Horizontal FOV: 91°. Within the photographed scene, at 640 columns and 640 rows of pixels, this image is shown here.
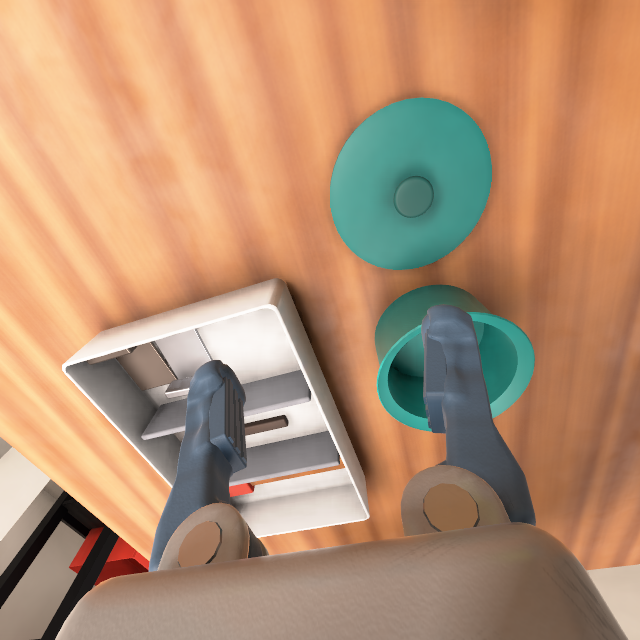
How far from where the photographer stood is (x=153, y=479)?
0.392 meters

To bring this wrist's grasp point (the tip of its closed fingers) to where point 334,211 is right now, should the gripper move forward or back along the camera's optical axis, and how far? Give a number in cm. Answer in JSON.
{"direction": "forward", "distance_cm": 9.8}

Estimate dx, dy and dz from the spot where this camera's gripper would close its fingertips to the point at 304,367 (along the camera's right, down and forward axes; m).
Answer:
(-0.015, 0.022, 0.116)

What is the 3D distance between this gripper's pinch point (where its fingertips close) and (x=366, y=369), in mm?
186

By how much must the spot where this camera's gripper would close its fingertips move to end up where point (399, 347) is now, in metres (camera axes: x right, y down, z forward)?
(0.053, 0.005, 0.096)

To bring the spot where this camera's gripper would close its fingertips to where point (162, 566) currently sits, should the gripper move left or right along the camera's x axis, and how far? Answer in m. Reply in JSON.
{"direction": "left", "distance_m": 0.034}

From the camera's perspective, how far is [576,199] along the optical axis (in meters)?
0.221

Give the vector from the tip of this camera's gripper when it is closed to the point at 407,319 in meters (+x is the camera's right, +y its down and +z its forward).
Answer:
(0.062, -0.014, 0.108)

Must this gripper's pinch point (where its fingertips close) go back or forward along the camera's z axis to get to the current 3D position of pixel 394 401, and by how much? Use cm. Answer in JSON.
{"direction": "forward", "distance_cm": 12.3}

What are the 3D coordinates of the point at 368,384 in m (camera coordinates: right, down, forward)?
(0.048, 0.064, 0.310)

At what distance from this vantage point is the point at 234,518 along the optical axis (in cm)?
6.7

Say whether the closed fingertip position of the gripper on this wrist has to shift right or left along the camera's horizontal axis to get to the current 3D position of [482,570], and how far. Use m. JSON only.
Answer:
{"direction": "right", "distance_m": 0.016}

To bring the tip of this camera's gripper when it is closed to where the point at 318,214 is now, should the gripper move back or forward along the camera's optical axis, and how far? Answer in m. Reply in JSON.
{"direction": "forward", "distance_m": 0.106}

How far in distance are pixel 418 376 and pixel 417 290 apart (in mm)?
92

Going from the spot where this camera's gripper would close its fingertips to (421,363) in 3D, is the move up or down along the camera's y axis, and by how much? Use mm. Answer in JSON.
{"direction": "down", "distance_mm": 27}

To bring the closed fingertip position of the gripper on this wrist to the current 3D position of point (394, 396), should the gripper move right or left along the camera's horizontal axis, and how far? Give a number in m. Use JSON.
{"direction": "right", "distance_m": 0.058}

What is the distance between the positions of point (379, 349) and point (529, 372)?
10.7 cm

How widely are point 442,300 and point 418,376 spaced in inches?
3.87

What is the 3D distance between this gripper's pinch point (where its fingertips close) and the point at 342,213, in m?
0.133

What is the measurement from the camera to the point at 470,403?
7.6cm
